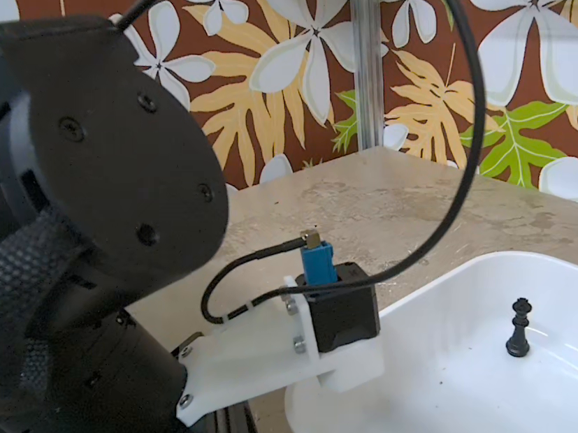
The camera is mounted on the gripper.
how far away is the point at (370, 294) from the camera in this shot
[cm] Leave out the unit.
20.0
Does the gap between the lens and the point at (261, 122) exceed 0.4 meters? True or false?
true
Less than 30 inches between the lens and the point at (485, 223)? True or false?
true
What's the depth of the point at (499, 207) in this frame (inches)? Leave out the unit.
23.3
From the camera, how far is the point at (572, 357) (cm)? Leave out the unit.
32.6
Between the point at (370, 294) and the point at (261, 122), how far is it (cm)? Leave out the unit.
65.0
